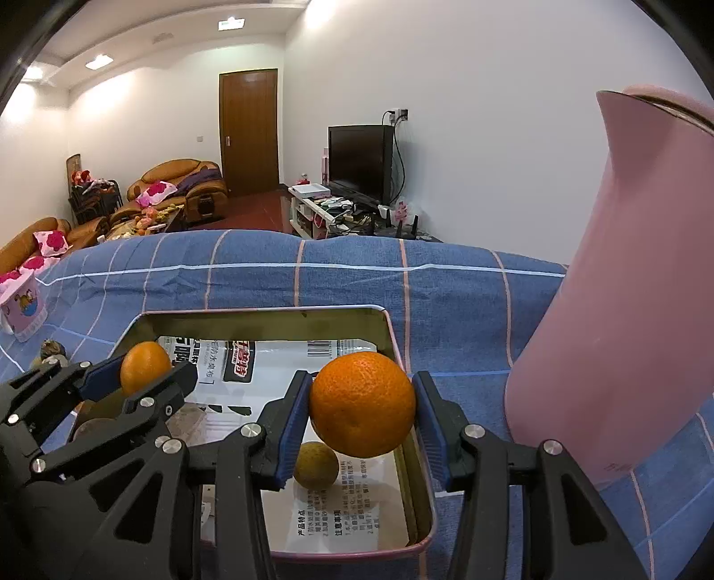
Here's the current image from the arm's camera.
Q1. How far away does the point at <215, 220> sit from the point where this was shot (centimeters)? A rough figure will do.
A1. roughly 286 cm

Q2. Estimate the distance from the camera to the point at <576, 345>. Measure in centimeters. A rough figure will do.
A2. roughly 11 cm

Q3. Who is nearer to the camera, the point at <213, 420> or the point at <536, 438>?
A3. the point at <536, 438>

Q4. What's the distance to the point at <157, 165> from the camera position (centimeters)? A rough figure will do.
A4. roughly 276 cm

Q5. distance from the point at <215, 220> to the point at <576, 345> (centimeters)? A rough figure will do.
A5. roughly 347 cm

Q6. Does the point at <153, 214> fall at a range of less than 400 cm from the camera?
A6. yes

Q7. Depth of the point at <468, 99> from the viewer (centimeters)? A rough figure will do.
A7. roughly 85 cm

